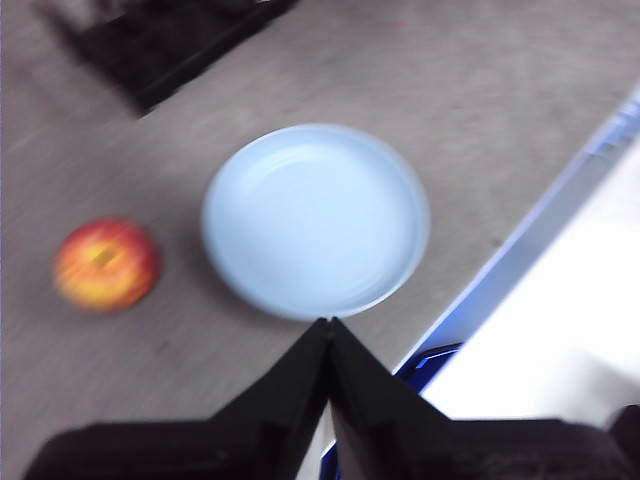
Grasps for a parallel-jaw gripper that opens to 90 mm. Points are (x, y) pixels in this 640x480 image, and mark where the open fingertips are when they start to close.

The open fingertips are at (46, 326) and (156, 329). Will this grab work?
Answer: No

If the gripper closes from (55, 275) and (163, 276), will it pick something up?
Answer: Yes

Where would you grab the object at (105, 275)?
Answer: [[71, 308], [151, 228]]

